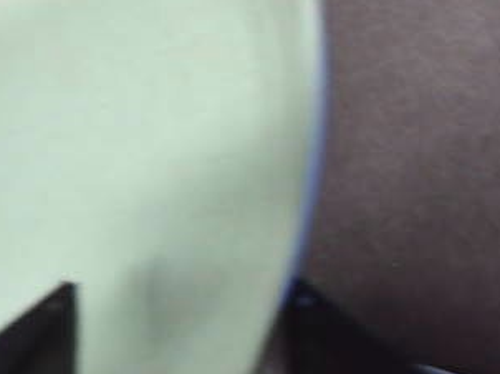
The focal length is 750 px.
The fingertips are 18 cm off the table.
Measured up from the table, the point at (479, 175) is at 0 cm.
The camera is 27 cm above the table.
